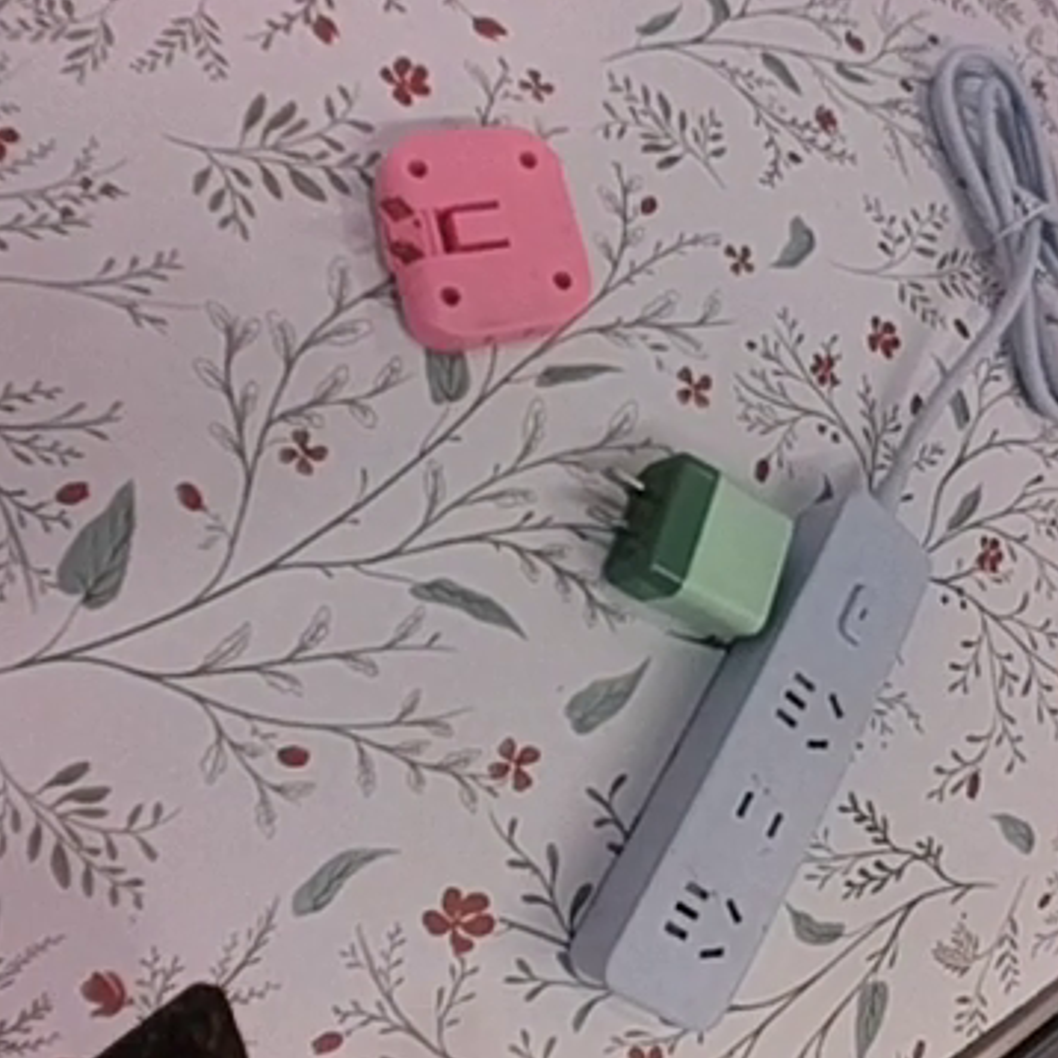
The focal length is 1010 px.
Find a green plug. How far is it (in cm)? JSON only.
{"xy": [698, 548], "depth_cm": 28.4}
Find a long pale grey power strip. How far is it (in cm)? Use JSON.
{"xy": [693, 893], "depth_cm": 26.7}
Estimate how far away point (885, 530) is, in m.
0.324
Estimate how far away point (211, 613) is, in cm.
23.8
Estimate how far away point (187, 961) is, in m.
0.219
